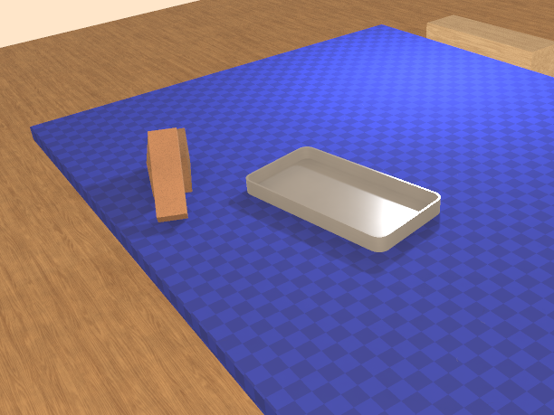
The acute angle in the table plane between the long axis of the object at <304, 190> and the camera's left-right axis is 46 deg.
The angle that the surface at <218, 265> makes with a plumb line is 90 deg.
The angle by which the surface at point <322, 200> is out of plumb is 90 deg.
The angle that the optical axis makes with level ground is 31 deg.
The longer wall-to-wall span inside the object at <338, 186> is 0.259 m.
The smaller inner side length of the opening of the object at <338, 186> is 0.133 m.
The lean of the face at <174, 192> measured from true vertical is 52 deg.
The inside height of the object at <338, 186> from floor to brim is 0.020 m.
